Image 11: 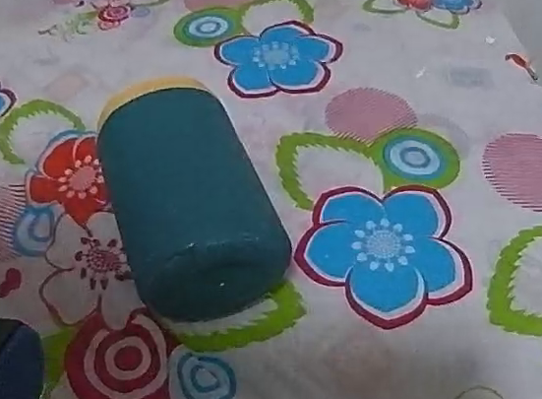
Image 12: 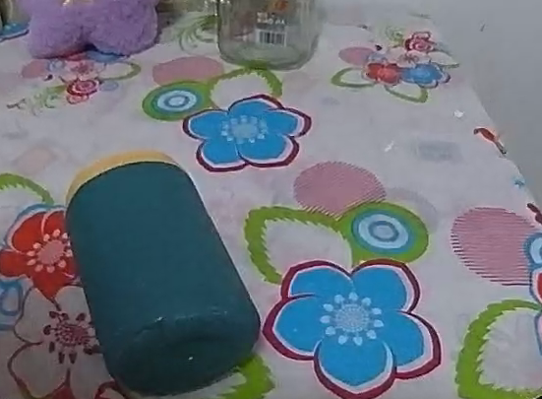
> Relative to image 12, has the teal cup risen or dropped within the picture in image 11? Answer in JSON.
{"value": "risen"}
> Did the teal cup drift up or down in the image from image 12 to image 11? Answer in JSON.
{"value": "up"}
